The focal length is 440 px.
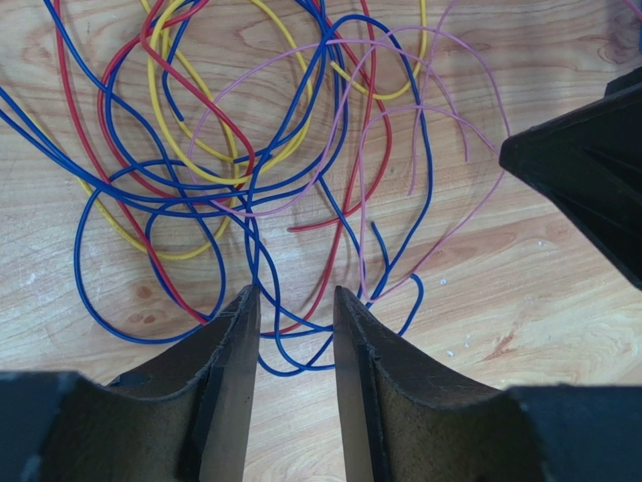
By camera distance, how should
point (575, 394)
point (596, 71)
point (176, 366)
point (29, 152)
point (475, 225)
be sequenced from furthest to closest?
point (596, 71)
point (475, 225)
point (29, 152)
point (176, 366)
point (575, 394)

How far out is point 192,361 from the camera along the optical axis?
0.081 meters

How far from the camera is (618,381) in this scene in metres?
0.298

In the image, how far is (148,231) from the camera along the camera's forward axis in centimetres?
16.4

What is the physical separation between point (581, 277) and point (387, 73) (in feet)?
0.576

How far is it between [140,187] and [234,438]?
11.5cm

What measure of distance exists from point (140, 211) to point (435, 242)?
14.1 centimetres

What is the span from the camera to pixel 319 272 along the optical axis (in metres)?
0.199

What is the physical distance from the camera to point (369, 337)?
0.098 m

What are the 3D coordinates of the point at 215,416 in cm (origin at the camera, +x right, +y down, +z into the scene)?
(-1.5, 2.5, 6.2)

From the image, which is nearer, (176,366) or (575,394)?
(575,394)

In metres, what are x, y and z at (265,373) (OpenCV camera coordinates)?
(-0.025, 0.060, 0.194)

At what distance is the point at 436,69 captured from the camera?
21.2 cm

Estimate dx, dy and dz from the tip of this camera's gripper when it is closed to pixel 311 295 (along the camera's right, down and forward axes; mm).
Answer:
(4, 5, 50)

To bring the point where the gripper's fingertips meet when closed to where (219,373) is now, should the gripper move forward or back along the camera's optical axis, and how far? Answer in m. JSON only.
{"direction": "back", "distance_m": 0.074}

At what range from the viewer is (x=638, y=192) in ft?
0.448

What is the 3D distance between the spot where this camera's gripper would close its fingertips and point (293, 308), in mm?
49

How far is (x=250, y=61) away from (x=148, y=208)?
0.242ft

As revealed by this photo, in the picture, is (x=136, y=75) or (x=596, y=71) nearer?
(x=136, y=75)

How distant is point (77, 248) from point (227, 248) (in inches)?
2.24

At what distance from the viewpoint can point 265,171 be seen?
18.3 centimetres

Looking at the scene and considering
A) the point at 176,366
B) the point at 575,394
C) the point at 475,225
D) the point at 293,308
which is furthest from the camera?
the point at 475,225

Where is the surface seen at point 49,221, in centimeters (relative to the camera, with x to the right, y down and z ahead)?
(-9.9, -0.7, 15.3)

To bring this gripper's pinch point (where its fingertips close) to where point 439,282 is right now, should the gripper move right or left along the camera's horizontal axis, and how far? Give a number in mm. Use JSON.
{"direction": "right", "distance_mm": 69}

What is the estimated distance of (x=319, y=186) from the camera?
0.639ft

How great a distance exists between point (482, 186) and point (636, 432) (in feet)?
0.701
